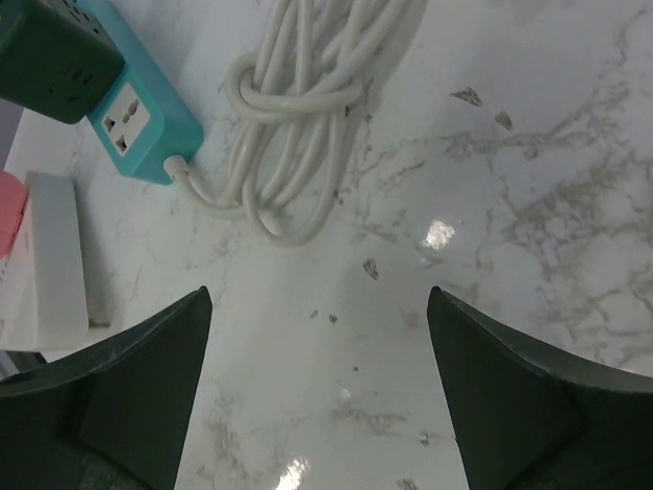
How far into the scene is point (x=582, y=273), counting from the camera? Depth: 163 millimetres.
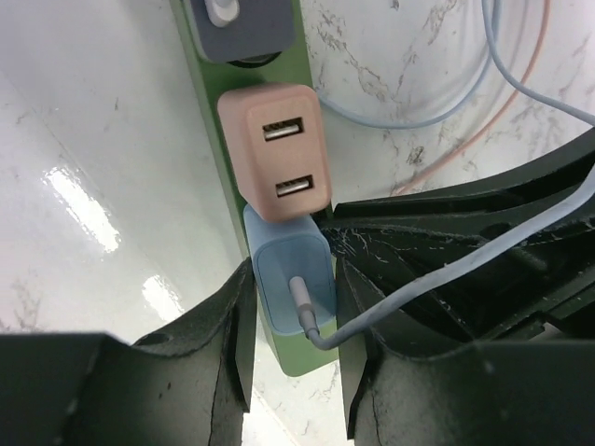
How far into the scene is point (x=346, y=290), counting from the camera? Depth: 117 millimetres.
